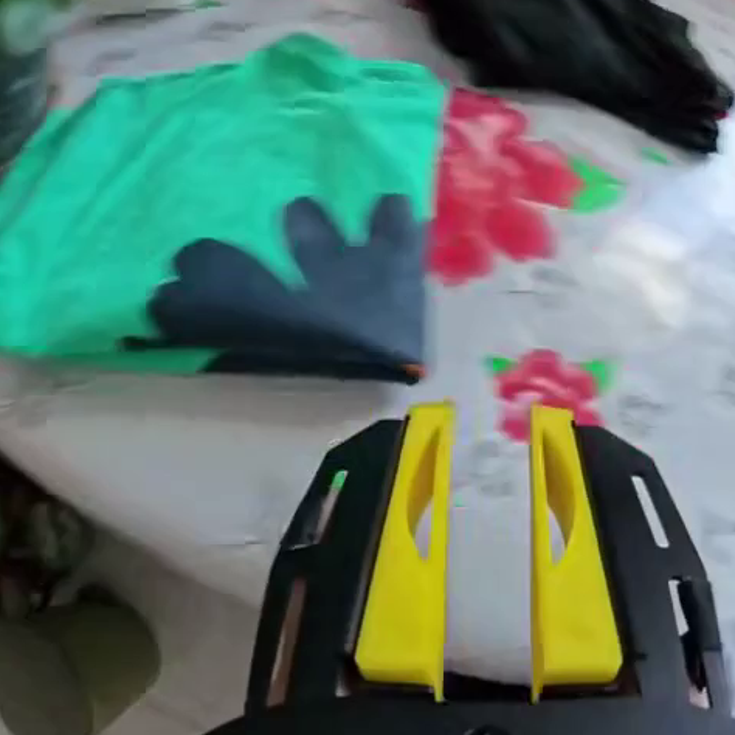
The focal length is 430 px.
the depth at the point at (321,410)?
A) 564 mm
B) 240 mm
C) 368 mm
C
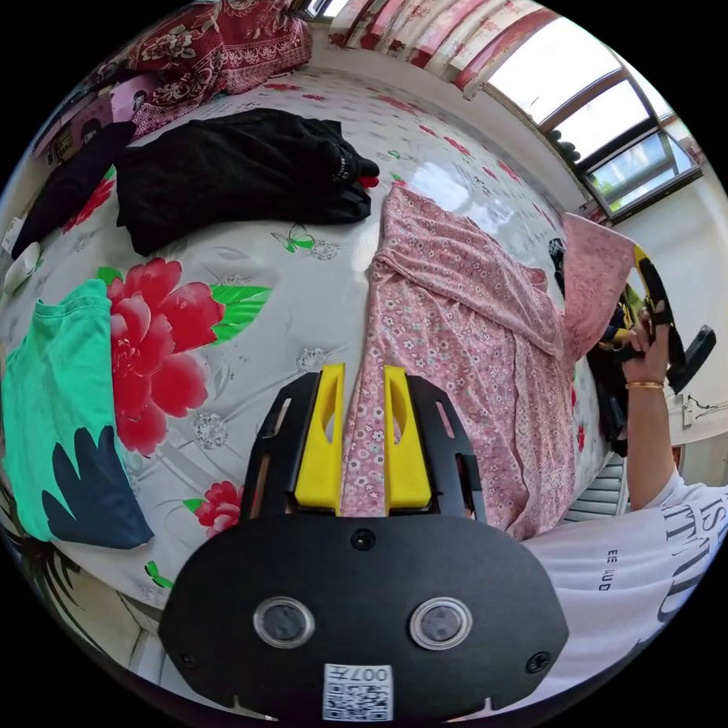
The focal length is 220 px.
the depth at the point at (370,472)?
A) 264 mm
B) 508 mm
A
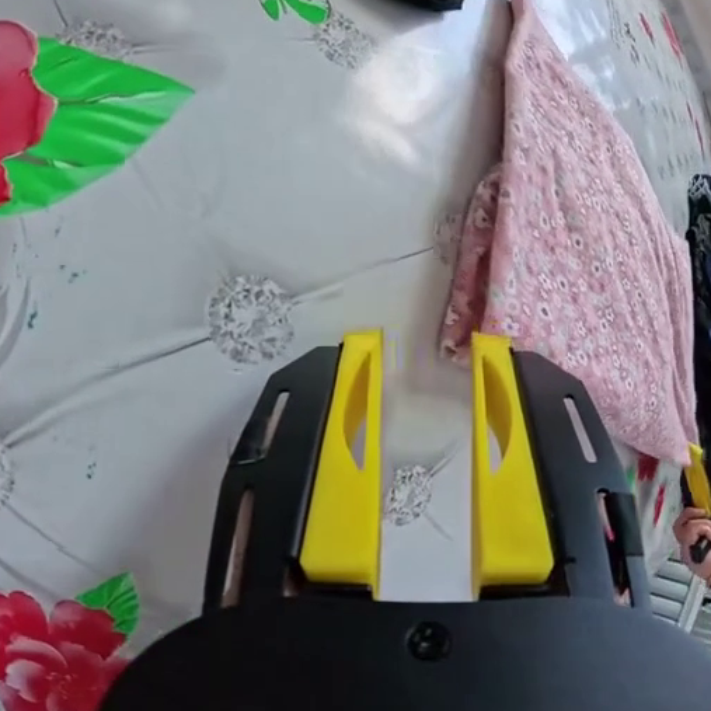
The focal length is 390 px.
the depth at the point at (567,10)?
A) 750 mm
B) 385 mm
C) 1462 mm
B
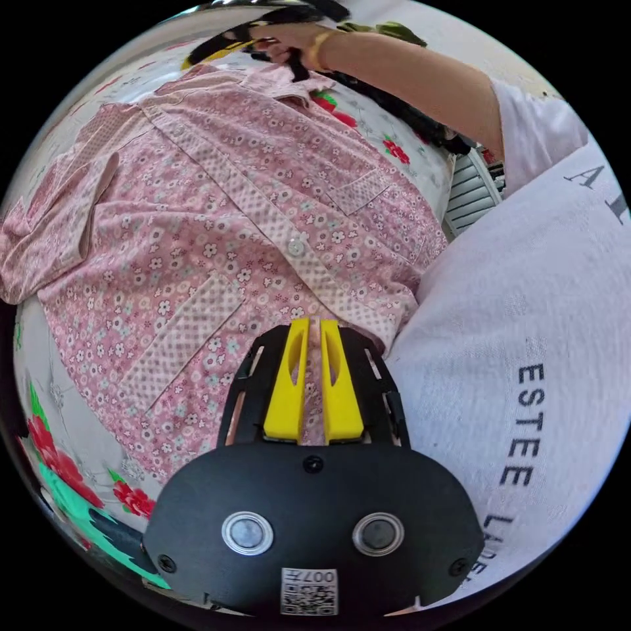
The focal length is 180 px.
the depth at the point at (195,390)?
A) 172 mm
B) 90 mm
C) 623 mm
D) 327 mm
A
